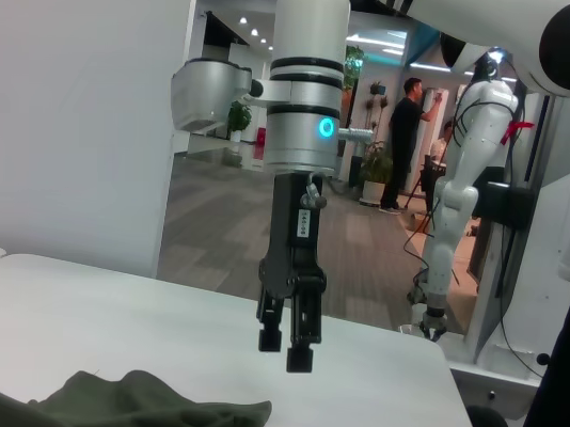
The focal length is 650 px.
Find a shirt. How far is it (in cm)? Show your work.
Position in the image: (408, 112)
Opposite edges: (395, 160), (410, 99)
Span in the image = sqrt((410 - 395)^2 + (160 - 99)^2) = 63 px
Physical span ≈ 48.8 cm
Distance = focal length * physical span / span in the image = 650 * 48.8 / 63 = 503.5 cm
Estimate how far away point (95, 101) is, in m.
0.880
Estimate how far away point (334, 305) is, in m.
2.758
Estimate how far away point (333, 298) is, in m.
2.859
